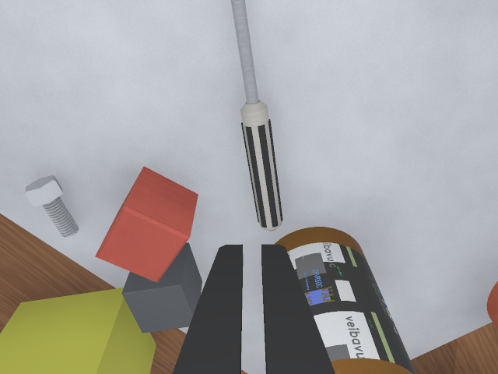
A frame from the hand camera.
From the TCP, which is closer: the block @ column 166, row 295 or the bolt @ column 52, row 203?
the block
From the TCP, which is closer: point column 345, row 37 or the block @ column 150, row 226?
the block @ column 150, row 226
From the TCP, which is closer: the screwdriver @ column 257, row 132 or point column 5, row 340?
the screwdriver @ column 257, row 132
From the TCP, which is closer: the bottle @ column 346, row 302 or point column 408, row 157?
the bottle @ column 346, row 302
